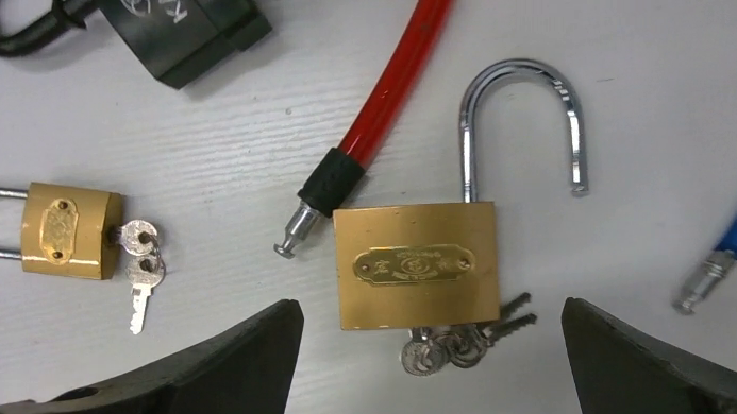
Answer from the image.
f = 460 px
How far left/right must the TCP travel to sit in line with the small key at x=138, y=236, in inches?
4.8in left.

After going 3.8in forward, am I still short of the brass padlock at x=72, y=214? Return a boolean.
False

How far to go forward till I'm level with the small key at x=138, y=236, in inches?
Estimated 1.8in.

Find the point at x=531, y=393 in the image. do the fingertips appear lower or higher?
In the image, the fingertips appear higher than the point at x=531, y=393.

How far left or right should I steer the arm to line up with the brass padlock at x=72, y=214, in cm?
Around 14.3cm left.

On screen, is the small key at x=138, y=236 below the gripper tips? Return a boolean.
False.

